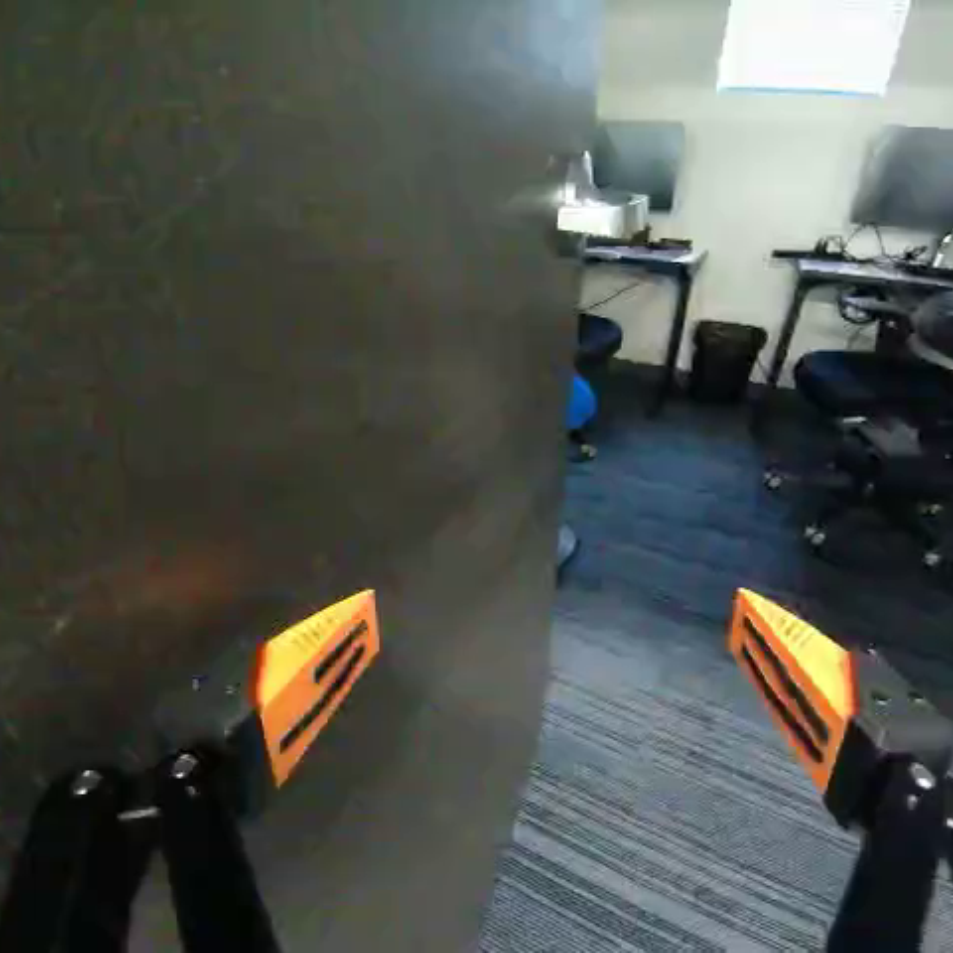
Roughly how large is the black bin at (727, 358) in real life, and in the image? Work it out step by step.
Physical size ≈ 40.3 cm
Opposite edges: (723, 402), (731, 325)
Size in the image = √((731 - 723)² + (402 - 325)²) = 77 px
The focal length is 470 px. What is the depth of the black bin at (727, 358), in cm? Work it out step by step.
Distance = focal length · physical size / size in the image = 470 · 40.3 / 77 = 246.0 cm
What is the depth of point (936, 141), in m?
1.848
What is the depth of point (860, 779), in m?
0.110
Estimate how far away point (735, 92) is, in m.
2.109
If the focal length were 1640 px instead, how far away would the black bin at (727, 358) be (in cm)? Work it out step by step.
Distance = focal length · physical size / size in the image = 1640 · 40.3 / 77 = 858.3 cm
